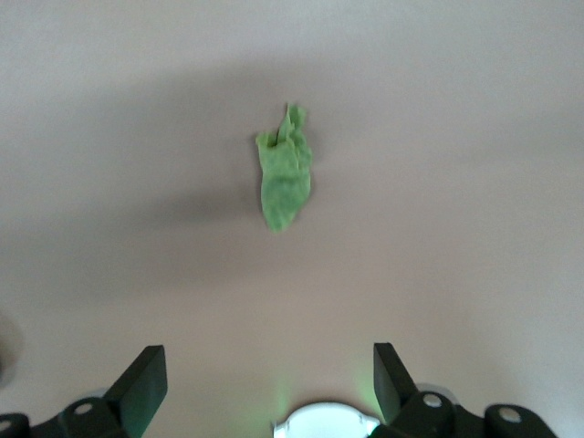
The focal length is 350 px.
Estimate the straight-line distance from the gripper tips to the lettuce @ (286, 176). 24.0 centimetres
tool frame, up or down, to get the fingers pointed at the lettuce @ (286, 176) up
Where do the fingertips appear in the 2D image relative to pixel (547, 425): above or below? above
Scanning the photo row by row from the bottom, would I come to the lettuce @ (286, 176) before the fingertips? no
